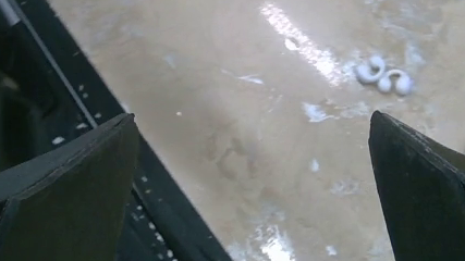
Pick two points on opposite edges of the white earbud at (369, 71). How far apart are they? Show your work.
Actual span ≈ 2.7 cm
Endpoints: (358, 78), (384, 62)
Span in pixels = √((384 − 358)² + (78 − 62)²) = 31 px
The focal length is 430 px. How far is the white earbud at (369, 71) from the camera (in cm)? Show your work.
Depth = focal length × actual span / span in pixels = 430 × 2.7 / 31 = 37.5 cm
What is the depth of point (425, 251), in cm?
9.9
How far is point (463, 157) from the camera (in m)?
0.101
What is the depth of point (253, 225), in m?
0.375
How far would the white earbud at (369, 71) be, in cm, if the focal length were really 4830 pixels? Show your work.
Depth = focal length × actual span / span in pixels = 4830 × 2.7 / 31 = 420.7 cm
